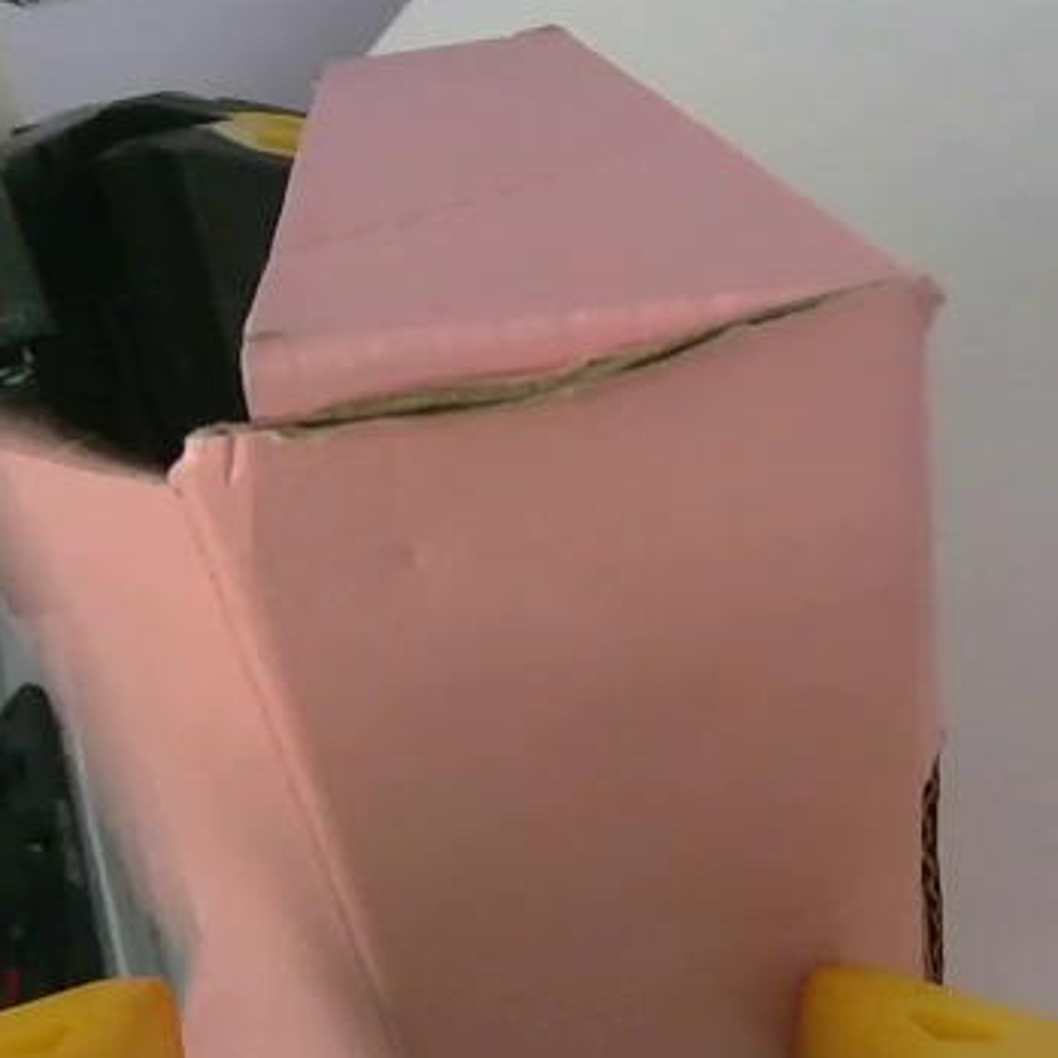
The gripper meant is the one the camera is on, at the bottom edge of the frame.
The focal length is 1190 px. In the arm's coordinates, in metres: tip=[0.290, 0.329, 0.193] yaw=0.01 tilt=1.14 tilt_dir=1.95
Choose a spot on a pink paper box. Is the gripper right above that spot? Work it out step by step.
Pink paper box: pixel (498, 674)
Spot straight below the gripper: (495, 1032)
Offset right in the image ≈ 0.017 m
Offset up in the image ≈ 0.017 m
Image right, in the arm's axes = (cos(yaw), sin(yaw)) = (cos(0.01), sin(0.01)) = (1.000, 0.010)
Image up, in the arm's axes = (-sin(yaw), cos(yaw)) = (-0.010, 1.000)
Move = offset right × image right + offset up × image up = 0.017 × (1.000, 0.010) + 0.017 × (-0.010, 1.000) = (0.017, 0.017) m
Goal = tip + move = (0.290, 0.329) + (0.017, 0.017) = (0.307, 0.346) m
Distance to move = √(0.017² + 0.017²) = 0.024 m
Lined up (within 0.02 m)? 0.024 ≥ 0.02, so no
